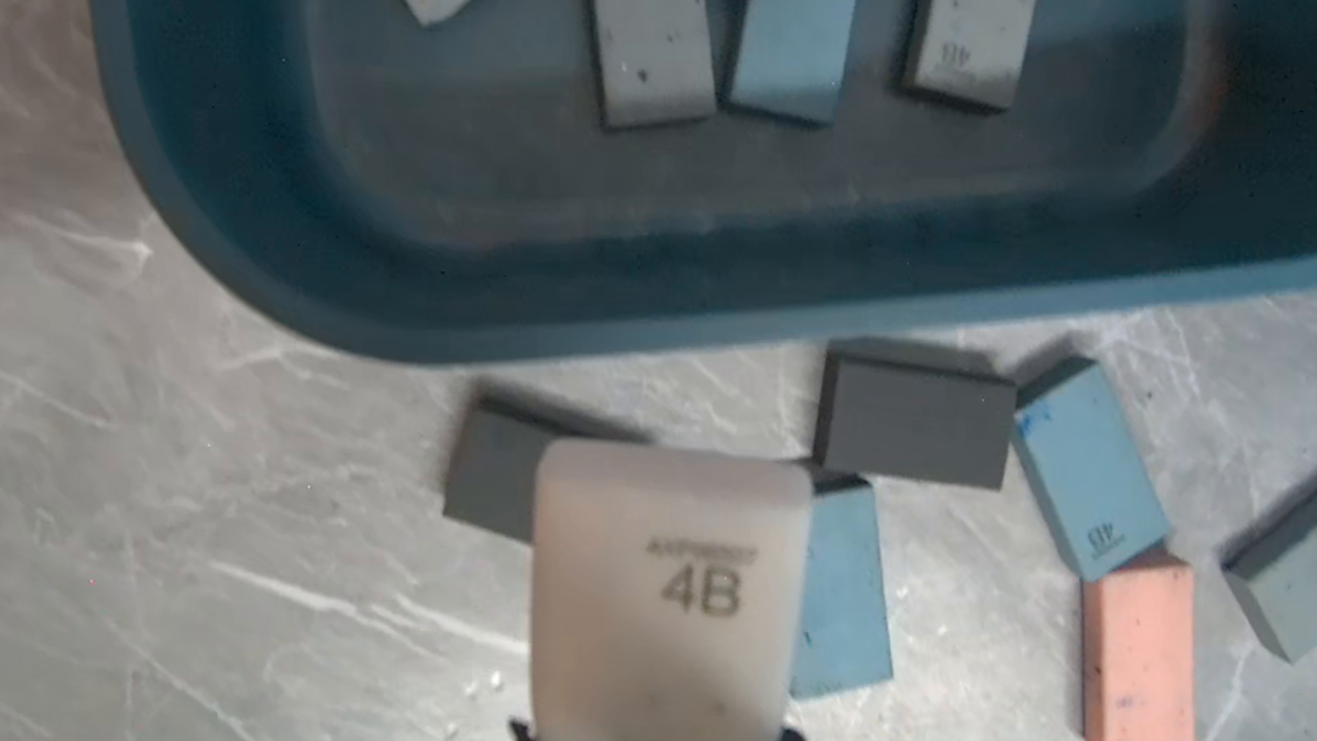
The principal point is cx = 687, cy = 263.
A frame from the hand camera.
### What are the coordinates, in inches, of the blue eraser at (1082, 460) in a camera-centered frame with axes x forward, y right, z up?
(8.7, 3.9, -1.8)

